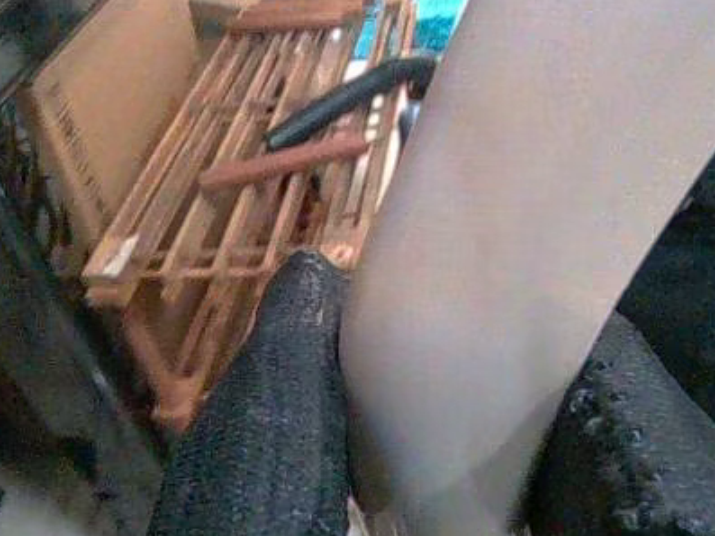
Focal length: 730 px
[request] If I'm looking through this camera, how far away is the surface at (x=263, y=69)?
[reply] 905 mm.
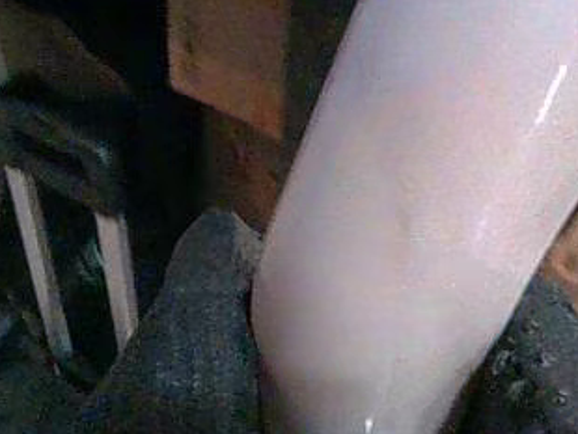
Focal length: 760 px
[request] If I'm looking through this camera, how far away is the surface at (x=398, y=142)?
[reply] 62 mm.
